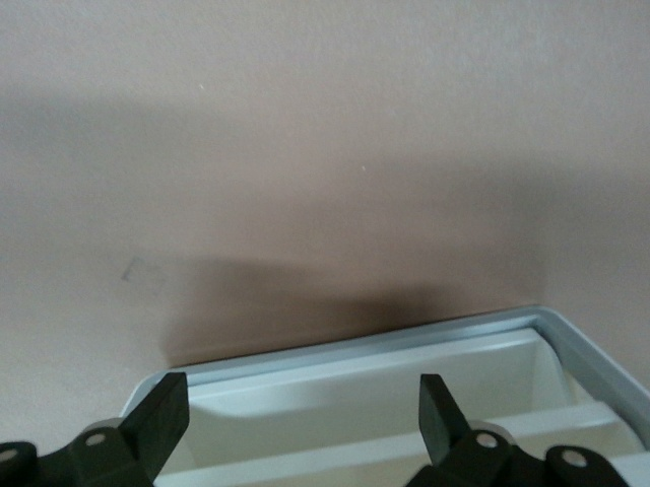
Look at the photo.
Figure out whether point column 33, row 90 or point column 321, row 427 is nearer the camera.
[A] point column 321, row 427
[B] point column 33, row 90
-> B
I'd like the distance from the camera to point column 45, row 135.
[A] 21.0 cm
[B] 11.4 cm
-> A
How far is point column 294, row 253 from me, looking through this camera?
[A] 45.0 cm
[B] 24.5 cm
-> B
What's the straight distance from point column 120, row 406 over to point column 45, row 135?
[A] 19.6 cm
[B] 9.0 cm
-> A
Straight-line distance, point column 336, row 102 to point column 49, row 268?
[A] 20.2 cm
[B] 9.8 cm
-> A
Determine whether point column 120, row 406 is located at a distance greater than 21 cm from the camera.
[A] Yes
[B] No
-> A
